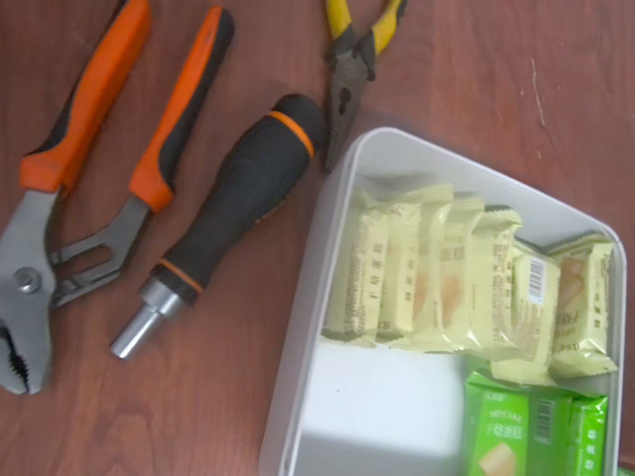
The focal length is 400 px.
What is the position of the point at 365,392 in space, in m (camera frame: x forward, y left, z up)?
(0.224, -0.029, -0.087)

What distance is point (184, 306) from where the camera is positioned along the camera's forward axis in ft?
0.640

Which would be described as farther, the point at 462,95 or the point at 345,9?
the point at 462,95

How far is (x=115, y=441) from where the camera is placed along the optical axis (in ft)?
0.616

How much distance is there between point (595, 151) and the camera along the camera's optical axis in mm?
327

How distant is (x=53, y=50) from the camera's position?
22.3 centimetres

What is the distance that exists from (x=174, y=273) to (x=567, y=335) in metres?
0.230

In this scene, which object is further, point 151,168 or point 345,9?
point 345,9

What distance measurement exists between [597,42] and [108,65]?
39.5cm

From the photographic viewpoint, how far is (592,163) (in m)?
0.323

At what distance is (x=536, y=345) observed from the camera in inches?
9.03

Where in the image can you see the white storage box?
(295, 363)

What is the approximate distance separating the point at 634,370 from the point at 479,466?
0.565 ft

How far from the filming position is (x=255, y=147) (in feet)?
0.678

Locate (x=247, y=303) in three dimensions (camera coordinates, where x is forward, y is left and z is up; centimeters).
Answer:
(21.9, 3.8, -3.5)

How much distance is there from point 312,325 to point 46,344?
0.117 m

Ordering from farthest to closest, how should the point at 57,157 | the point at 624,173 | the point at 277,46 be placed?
1. the point at 624,173
2. the point at 277,46
3. the point at 57,157

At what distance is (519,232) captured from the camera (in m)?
0.251

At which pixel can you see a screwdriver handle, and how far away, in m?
(228,206), 0.200 m
